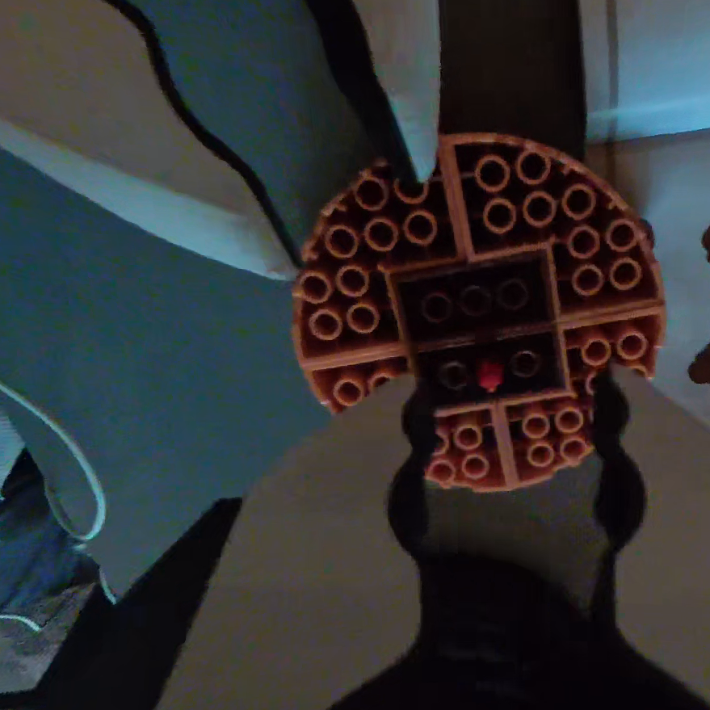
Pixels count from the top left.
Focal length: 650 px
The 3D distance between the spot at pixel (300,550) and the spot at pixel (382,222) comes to 2.9 inches.
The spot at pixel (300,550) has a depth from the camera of 3.4 inches.
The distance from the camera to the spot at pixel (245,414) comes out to 8.8 inches.
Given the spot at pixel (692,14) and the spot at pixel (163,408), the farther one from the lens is the spot at pixel (163,408).
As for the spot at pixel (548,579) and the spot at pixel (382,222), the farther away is the spot at pixel (548,579).
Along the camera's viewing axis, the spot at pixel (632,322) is 5.4 inches out.
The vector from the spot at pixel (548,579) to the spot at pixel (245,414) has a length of 4.9 inches.
